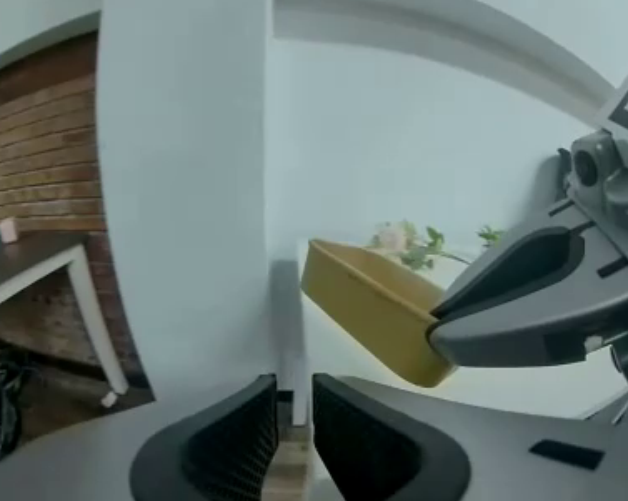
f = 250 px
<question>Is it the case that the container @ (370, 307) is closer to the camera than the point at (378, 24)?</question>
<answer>yep</answer>
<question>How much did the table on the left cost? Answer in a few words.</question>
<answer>Can't tell from the photo.</answer>
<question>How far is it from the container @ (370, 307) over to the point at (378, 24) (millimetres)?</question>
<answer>Taking depth into account, the container @ (370, 307) and the point at (378, 24) are 836 millimeters apart.</answer>
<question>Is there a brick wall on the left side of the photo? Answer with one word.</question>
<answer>Yes</answer>
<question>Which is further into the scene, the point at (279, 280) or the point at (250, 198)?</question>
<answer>Checking the point at (279, 280) against the point at (250, 198), the farther from the camera turns out to be the point at (279, 280).</answer>
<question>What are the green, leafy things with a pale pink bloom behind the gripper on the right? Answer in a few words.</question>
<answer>Flowers with green leaves.</answer>
